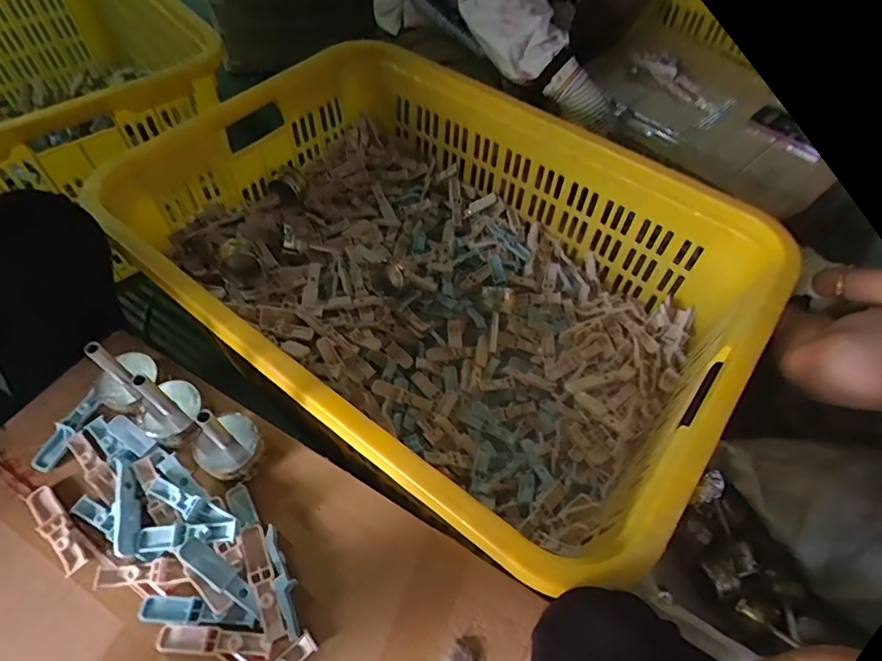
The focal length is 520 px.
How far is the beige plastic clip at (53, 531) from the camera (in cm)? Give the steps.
Edge pixels: (32, 491), (81, 568)
Physical size ≈ 8.6 cm
Size in pixels = √((81 − 32)² + (568 − 491)²) = 91 px
Distance = focal length × physical size ÷ size in pixels = 520 × 8.6 ÷ 91 = 49.1 cm
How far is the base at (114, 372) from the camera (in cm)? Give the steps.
Edge pixels: (84, 348), (157, 379)
Physical size ≈ 8.0 cm
Size in pixels = √((157 − 84)² + (379 − 348)²) = 79 px
Distance = focal length × physical size ÷ size in pixels = 520 × 8.0 ÷ 79 = 52.7 cm
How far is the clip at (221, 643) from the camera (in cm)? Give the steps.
Edge pixels: (157, 637), (272, 647)
Physical size ≈ 10.0 cm
Size in pixels = √((272 − 157)² + (647 − 637)²) = 115 px
Distance = focal length × physical size ÷ size in pixels = 520 × 10.0 ÷ 115 = 45.2 cm
